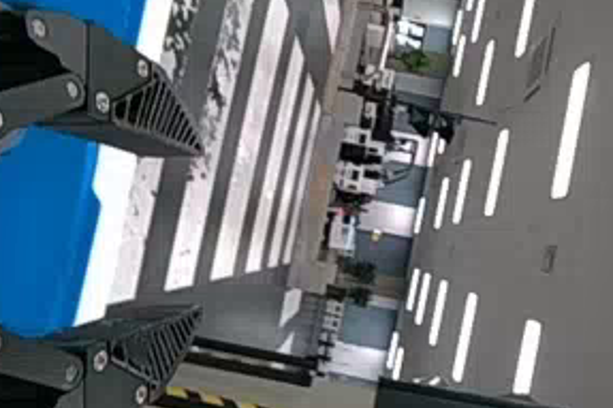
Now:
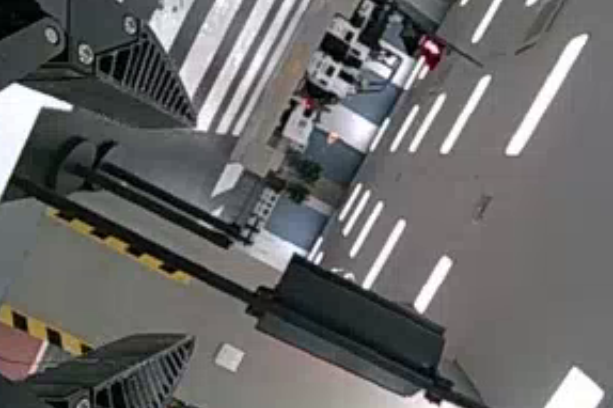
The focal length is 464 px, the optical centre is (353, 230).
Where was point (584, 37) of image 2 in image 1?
[586, 65]
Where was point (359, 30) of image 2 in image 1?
[370, 130]
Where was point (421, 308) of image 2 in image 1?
[526, 387]
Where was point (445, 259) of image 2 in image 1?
[531, 324]
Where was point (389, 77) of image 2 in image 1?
[411, 161]
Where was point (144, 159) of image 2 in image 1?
[209, 317]
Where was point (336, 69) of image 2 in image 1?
[360, 171]
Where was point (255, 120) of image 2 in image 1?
[300, 243]
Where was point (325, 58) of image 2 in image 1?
[347, 165]
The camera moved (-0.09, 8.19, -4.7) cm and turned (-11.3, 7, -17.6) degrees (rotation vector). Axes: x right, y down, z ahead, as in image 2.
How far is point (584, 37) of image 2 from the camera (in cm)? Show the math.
Same point in image 1: (586, 65)
Lens distortion: small
With the camera's turn undone = (586, 65) rotated by (11.3, -7, 17.6) degrees = (587, 42)
Shift in y = 42 − 37 = 5 px, too small to triangulate
Depth ≈ 412.3 cm
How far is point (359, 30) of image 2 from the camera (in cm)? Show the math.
Same point in image 1: (370, 130)
Lens distortion: small
With the camera's turn undone = (370, 130) rotated by (11.3, -7, 17.6) degrees = (359, 32)
Shift in y = 32 − 30 = 2 px, too small to triangulate
Depth ≈ 833.5 cm
